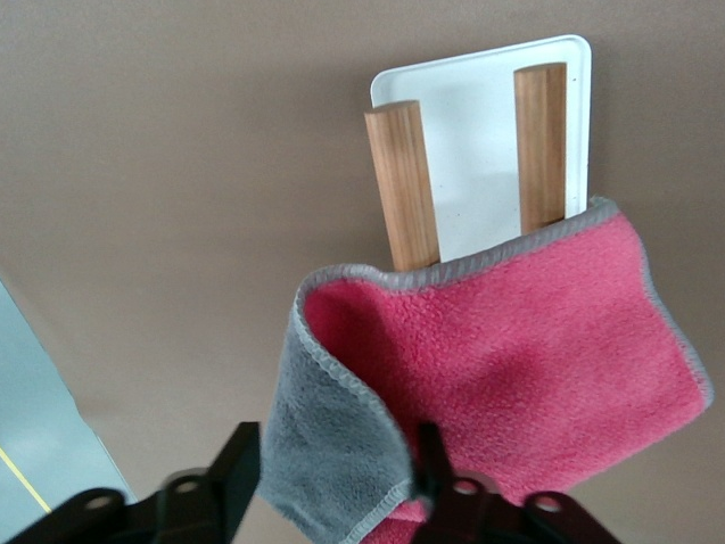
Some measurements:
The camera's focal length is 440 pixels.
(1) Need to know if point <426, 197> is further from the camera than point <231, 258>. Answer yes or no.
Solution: no
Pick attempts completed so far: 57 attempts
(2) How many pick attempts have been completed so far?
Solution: 57 attempts
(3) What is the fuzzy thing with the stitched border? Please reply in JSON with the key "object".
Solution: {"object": "cloth"}
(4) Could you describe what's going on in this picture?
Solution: A pink and grey cloth is draped over part of a white, rounded-corner object with two wooden cylinders at its other end. They rest on a plain brownish surface, with a light blue area bearing a yellow line at the lower left. Black gripper fingers reach in from the bottom edge.
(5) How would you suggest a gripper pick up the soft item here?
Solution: Pinch a raised fold or edge.
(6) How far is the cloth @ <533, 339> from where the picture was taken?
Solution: around 14.0 cm
